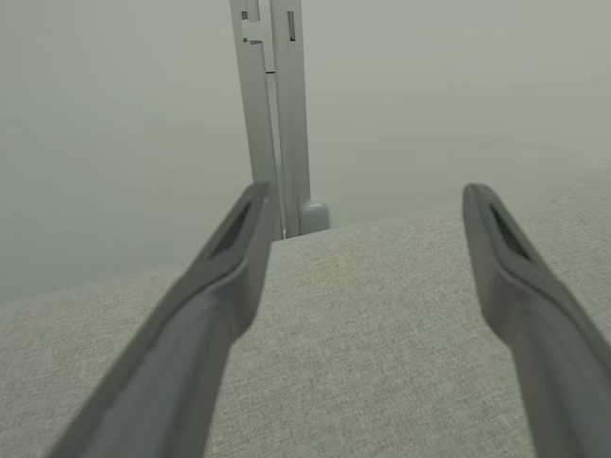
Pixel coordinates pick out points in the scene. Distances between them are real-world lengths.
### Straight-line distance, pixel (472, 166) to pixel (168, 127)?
~17.8 inches

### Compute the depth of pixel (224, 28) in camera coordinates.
Approximately 20.7 inches.

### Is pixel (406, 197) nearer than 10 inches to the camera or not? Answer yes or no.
No.

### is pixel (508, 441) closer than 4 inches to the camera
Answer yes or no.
No.

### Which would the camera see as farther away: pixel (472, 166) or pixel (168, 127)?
The more distant is pixel (472, 166).

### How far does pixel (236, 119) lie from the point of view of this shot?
Depth: 22.9 inches.

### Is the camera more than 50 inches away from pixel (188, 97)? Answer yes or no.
No.

